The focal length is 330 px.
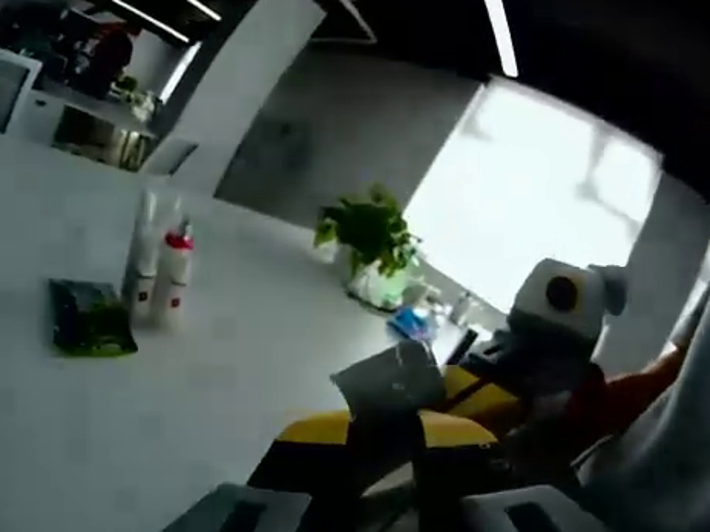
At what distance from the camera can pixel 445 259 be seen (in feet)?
8.14

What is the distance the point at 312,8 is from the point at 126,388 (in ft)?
11.13

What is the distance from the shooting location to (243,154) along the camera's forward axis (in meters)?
3.60

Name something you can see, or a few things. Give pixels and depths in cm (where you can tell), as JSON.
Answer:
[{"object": "green sachet", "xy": [89, 316]}, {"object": "white table", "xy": [0, 420]}, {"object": "potted plant", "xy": [371, 229], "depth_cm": 114.3}, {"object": "thin grey sachet", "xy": [387, 377]}, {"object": "tall white tube", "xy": [137, 255], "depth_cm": 34.4}, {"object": "red cap", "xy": [180, 243], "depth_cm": 38.8}]

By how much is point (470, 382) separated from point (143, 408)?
1.031ft

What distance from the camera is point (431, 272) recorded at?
2505 millimetres

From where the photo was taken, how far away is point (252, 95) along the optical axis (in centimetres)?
264.0

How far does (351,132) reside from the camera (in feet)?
9.74

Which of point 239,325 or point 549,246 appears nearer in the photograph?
point 239,325

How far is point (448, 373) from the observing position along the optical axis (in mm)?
169

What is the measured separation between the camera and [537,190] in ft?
7.14

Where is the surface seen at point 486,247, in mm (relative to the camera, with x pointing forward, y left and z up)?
(2335, -999, 142)

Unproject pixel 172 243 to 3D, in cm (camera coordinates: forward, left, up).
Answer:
(38.2, 24.3, 3.0)

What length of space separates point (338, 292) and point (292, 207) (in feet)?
7.61

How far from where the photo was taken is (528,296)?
0.695ft

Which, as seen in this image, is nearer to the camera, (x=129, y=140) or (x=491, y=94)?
(x=491, y=94)

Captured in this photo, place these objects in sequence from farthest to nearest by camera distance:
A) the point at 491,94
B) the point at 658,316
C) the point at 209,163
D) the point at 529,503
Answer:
the point at 209,163 > the point at 491,94 > the point at 658,316 > the point at 529,503

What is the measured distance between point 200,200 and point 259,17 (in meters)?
2.18
